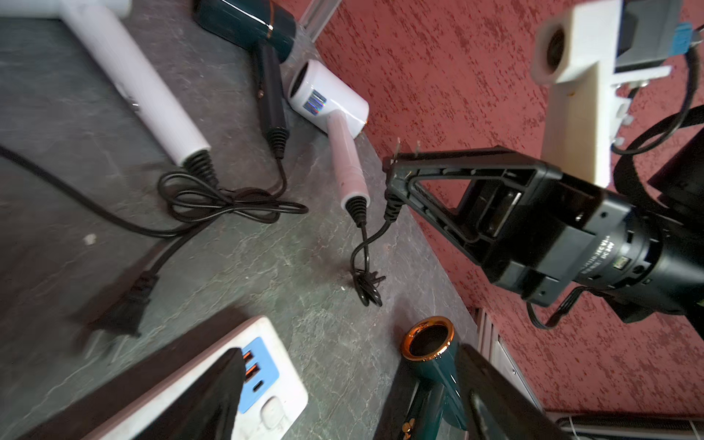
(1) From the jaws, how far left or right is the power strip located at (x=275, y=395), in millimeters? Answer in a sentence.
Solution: The sideways correction needed to align the end effector with the power strip located at (x=275, y=395) is 56 mm left.
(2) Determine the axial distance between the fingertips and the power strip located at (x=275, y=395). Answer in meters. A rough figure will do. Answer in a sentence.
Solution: Depth-wise, along the approach, the power strip located at (x=275, y=395) lies in front of the fingers by 0.05 m.
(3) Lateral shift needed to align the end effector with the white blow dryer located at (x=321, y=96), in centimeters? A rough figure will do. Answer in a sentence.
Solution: Taken left-right from the claw, the white blow dryer located at (x=321, y=96) is located 4 cm left.
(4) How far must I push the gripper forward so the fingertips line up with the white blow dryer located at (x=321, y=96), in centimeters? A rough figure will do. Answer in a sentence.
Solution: Measured along the approach axis, the fingertips are short of the white blow dryer located at (x=321, y=96) by 32 cm.
